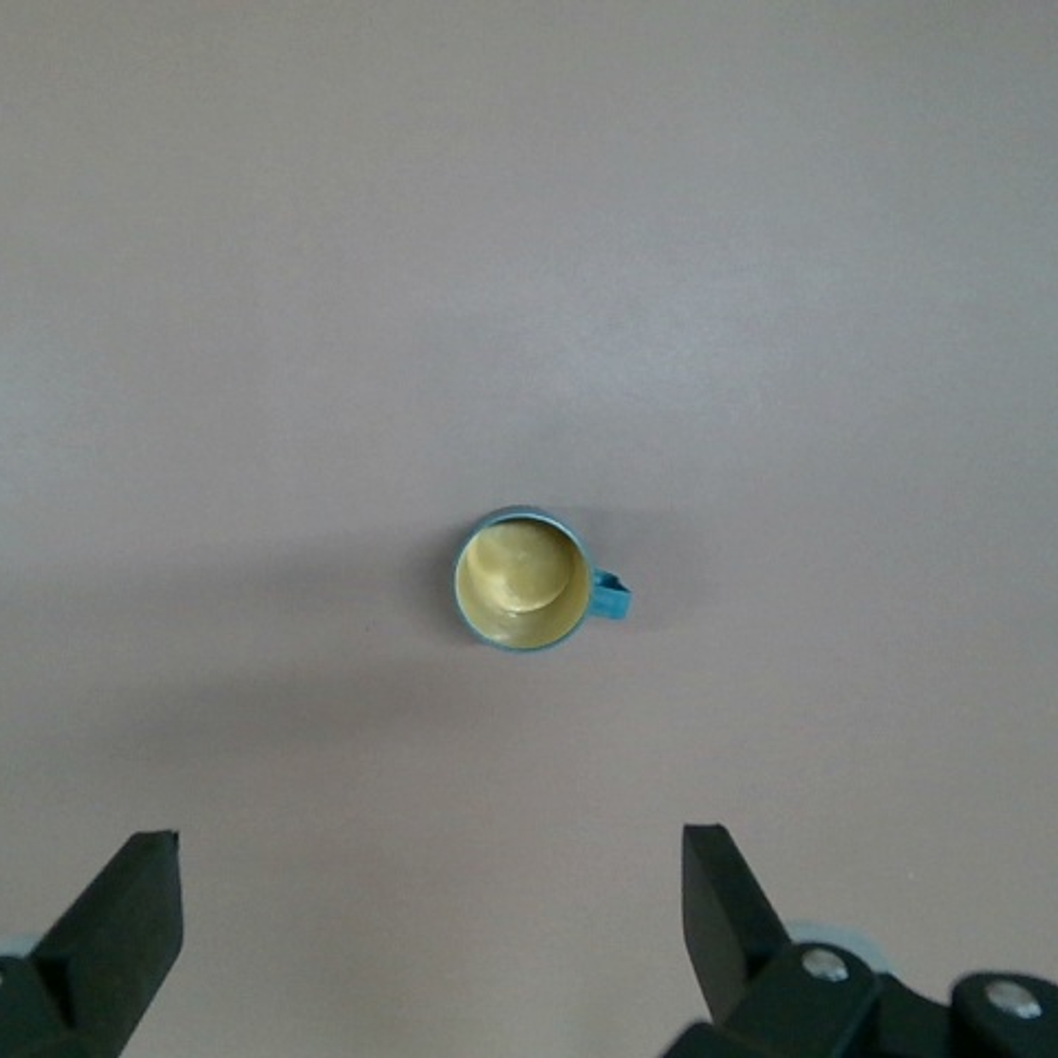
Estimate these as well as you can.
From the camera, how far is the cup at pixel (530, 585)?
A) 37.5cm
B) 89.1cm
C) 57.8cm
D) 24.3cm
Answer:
C
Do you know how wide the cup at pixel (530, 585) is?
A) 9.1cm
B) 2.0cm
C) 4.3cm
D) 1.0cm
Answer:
A
